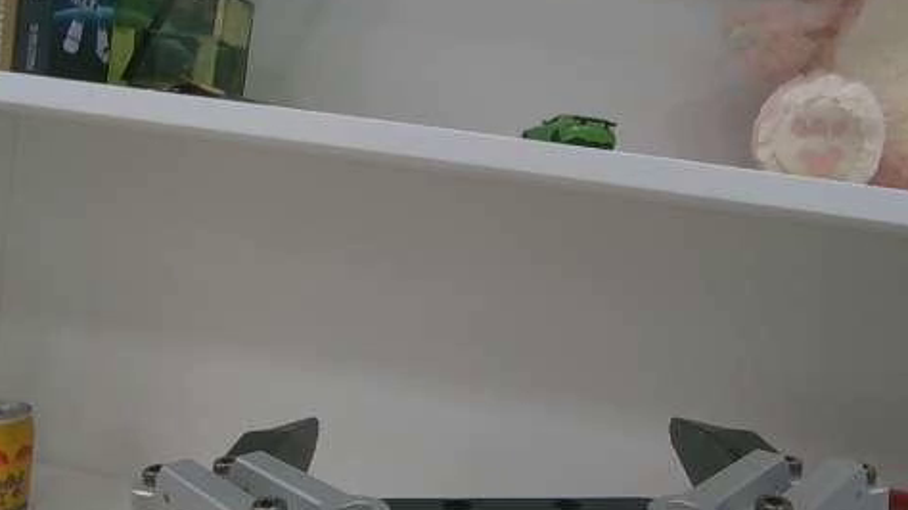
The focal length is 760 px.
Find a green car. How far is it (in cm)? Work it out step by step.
Location: (583, 135)
Opposite edges: (538, 125), (614, 135)
Size in the image = sqrt((614 - 538)^2 + (135 - 125)^2) = 77 px
Real size ≈ 4.9 cm
Depth = focal length * real size / size in the image = 760 * 4.9 / 77 = 48.4 cm
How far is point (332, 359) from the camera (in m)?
0.677
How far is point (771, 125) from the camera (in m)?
0.442
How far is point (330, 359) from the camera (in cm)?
67.7
